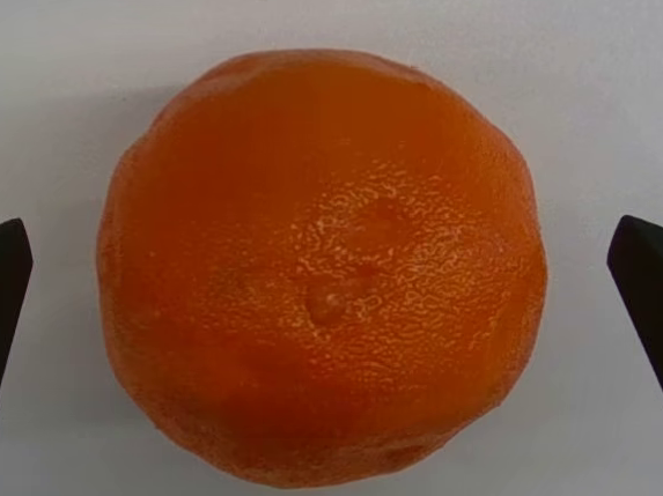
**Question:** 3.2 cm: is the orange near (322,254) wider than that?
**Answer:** yes

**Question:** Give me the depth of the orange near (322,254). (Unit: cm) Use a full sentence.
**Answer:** The picture puts the orange near (322,254) at a depth of 9.5 cm.

